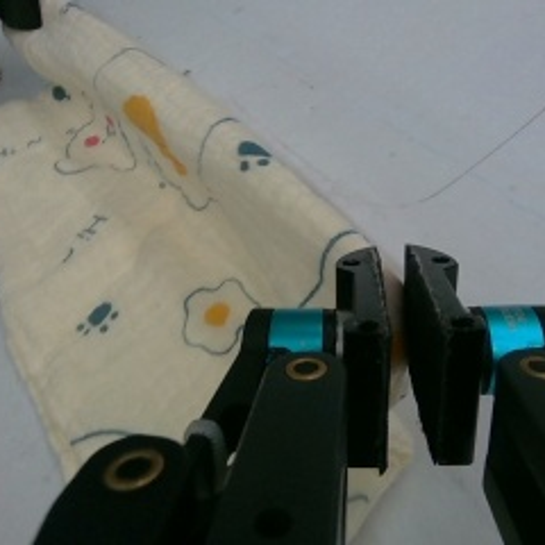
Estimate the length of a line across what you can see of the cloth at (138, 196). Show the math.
Real size ~ 12.2 cm
Edges: (2, 317), (230, 116)
Apparent size = sqrt((230 - 2)**2 + (317 - 116)**2) = 304 px
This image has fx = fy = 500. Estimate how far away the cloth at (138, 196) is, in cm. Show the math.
Depth = focal length * real size / apparent size = 500 * 12.2 / 304 = 20.1 cm
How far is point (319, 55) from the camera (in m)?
0.25
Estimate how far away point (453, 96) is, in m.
0.21
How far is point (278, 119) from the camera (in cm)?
22.8
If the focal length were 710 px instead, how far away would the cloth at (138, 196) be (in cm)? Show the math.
Depth = focal length * real size / apparent size = 710 * 12.2 / 304 = 28.5 cm
